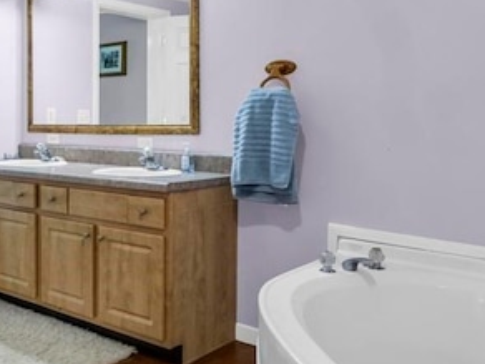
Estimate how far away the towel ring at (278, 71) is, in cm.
257.0
